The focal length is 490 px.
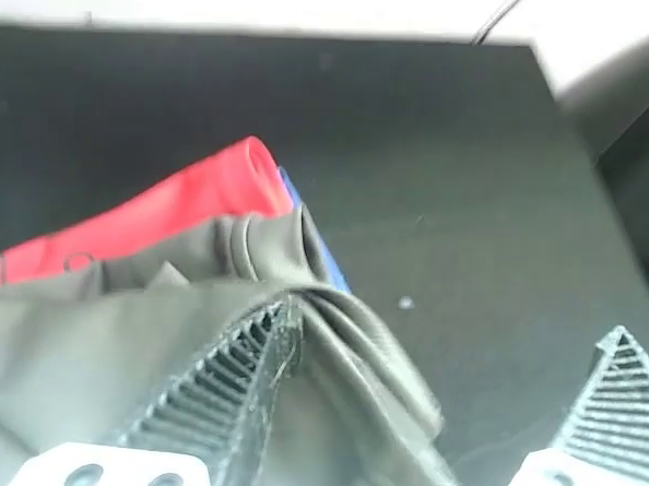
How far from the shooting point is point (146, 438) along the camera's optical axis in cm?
7.4

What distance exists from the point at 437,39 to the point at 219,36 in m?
0.18

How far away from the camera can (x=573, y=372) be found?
0.33m

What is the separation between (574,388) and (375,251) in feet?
0.52

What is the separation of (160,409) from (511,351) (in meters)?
0.29

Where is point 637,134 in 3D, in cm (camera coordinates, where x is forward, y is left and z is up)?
(47.8, -30.7, 10.6)

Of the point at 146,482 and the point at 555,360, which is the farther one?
the point at 555,360

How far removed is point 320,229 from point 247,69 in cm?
12.6

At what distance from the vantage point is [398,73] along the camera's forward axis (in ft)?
1.24

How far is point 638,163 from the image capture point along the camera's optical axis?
475mm

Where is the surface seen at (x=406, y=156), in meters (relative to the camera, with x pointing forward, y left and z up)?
(0.353, -0.059, 0.062)

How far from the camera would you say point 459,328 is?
31.6 centimetres

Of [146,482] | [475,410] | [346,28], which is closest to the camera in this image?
[146,482]

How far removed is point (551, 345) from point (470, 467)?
0.10 meters

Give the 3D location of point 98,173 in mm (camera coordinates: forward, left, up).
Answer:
(286, 129, 40)

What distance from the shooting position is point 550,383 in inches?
12.60

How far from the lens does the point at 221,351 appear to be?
0.09 m

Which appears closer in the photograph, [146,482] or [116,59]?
[146,482]

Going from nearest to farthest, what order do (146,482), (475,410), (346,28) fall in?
(146,482)
(475,410)
(346,28)

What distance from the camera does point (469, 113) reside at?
0.39 meters

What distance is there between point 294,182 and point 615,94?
1.385 ft

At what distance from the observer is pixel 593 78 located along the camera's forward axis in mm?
530

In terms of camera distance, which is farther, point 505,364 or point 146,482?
point 505,364
